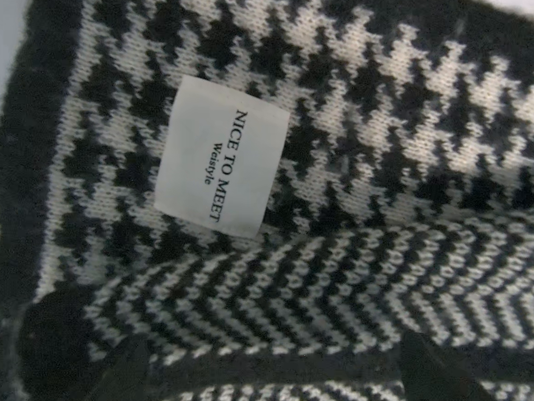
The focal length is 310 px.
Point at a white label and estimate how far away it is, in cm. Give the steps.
Location: (222, 157)
Endpoints: (199, 226), (238, 91)
Size in pixels = √((238 − 199)² + (226 − 91)²) = 141 px
Real size ≈ 4.9 cm
Depth = focal length × real size ÷ size in pixels = 310 × 4.9 ÷ 141 = 10.8 cm
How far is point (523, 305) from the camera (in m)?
0.112
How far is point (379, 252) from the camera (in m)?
0.110
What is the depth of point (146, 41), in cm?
10.9
